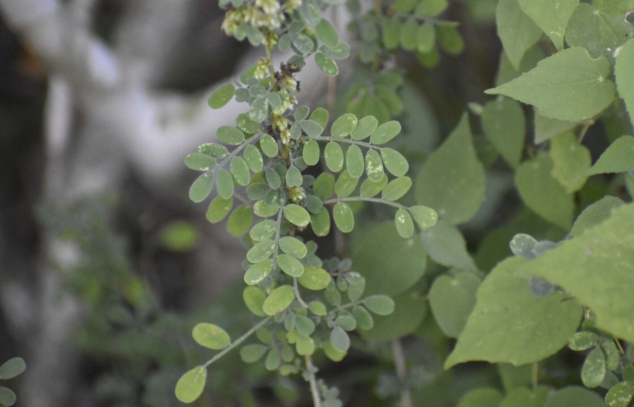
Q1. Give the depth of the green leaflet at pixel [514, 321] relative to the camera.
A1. 255 mm from the camera.

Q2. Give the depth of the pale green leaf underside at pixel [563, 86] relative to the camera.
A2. 255 mm from the camera.

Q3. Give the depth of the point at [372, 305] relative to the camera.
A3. 285 mm from the camera.

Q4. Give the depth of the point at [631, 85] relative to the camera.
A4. 229 mm from the camera.

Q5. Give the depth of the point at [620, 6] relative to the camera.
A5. 265 mm from the camera.

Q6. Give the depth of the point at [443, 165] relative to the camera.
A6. 334 mm from the camera.

